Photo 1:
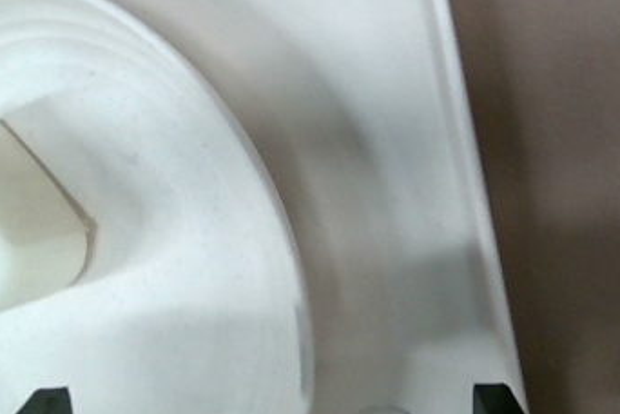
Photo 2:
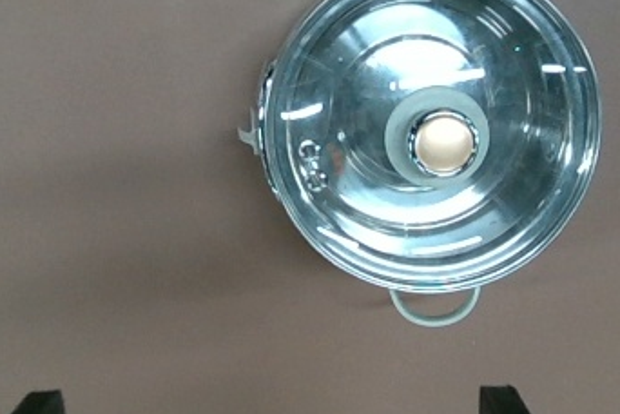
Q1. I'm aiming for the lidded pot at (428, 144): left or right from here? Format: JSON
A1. {"result": "right"}

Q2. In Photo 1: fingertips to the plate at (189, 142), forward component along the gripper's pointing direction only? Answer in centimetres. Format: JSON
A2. {"result_cm": 5.0}

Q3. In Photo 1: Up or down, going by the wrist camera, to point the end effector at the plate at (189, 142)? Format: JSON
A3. {"result": "up"}

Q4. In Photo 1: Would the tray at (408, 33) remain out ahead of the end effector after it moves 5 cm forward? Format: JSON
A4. {"result": false}

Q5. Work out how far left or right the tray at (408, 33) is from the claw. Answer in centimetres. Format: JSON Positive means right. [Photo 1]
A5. {"right_cm": 3.3}

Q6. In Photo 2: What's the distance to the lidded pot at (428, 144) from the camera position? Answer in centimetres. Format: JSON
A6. {"result_cm": 45.2}

